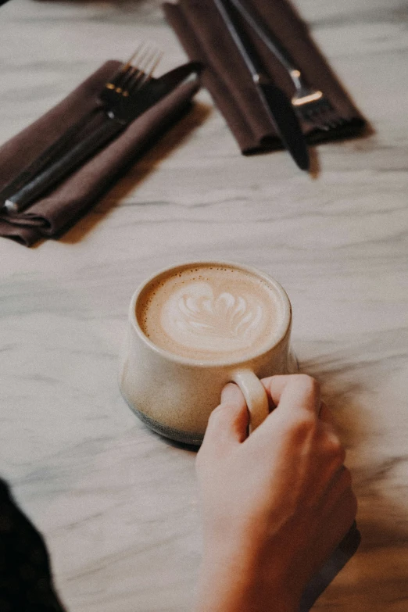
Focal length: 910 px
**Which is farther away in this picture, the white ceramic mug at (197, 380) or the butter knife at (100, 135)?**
The butter knife

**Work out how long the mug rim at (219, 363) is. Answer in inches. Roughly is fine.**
3 inches

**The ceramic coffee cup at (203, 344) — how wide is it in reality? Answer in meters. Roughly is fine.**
0.10 meters

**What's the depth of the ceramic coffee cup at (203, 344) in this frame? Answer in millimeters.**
511 millimeters

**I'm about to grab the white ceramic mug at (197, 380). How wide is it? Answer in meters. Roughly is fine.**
0.09 meters

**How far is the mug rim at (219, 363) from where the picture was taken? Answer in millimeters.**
473 millimeters

